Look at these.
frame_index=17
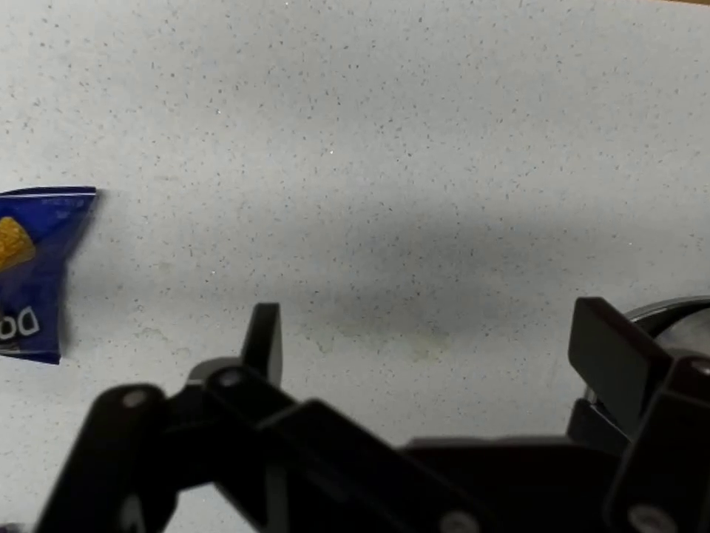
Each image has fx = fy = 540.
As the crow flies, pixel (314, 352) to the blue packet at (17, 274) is 24.0 cm.
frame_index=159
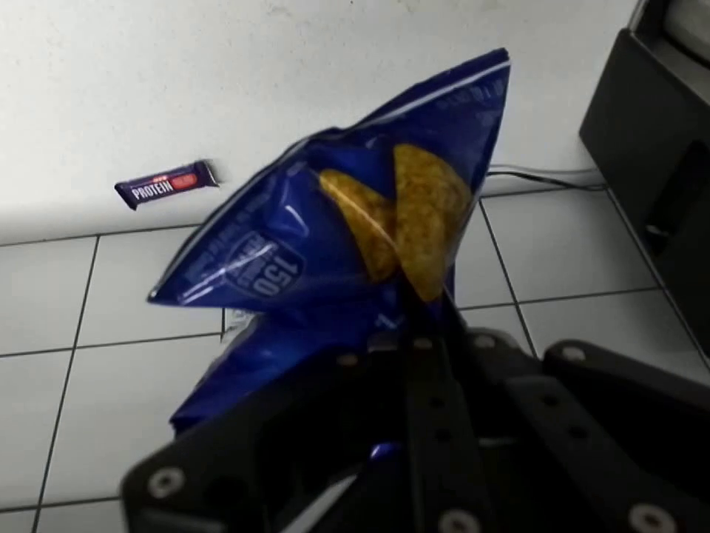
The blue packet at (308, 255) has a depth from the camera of 14.4 cm.
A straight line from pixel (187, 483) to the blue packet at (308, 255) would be 7.1 cm long.
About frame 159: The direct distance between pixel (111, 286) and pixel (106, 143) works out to 21.3 cm.
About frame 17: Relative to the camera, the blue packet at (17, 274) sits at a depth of 36.0 cm.
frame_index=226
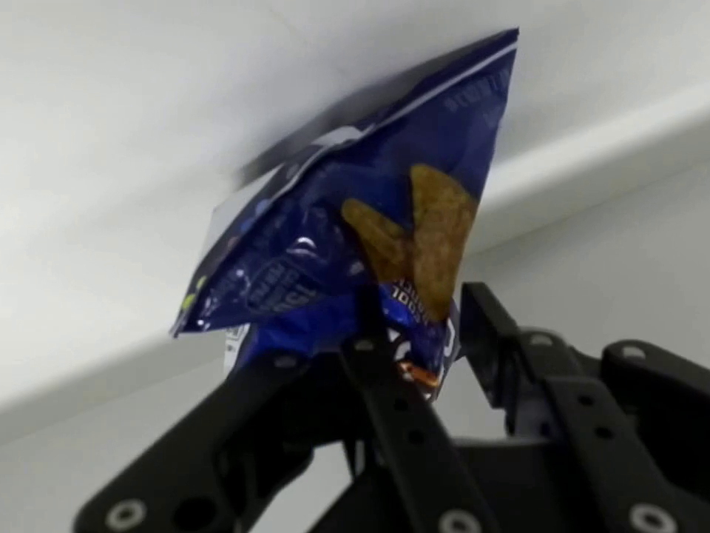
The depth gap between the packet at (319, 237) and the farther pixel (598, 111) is 9.6 cm.
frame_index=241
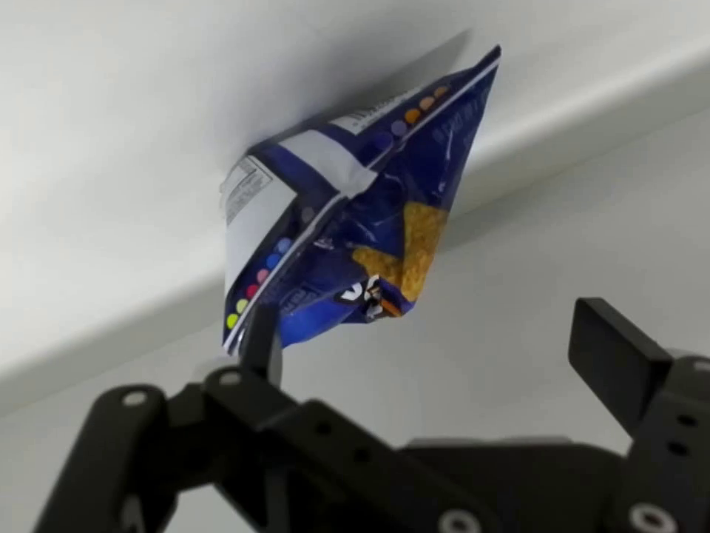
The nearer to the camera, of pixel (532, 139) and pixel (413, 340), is pixel (532, 139).
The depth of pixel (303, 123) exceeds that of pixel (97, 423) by 11.9 cm.
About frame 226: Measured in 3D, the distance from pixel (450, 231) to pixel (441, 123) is 3.1 cm.
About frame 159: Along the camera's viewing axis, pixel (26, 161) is 70.3 cm out.
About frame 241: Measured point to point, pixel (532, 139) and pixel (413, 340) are 14.6 cm apart.
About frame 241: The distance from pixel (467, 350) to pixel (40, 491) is 33.0 cm.
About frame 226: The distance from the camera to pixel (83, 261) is 20.5 cm.
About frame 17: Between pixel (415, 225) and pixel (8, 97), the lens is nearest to pixel (8, 97).
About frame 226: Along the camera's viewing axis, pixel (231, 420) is 10.1 cm out.
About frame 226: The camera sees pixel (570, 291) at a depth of 34.7 cm.
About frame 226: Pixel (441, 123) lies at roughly 15.7 cm from the camera.
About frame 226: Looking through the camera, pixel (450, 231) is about 15.5 cm away.
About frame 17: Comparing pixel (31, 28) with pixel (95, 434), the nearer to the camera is pixel (95, 434).
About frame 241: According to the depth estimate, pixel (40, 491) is 39.2 cm from the camera.
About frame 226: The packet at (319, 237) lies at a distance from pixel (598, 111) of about 16.2 cm.
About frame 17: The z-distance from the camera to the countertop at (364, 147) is 42.1 cm.
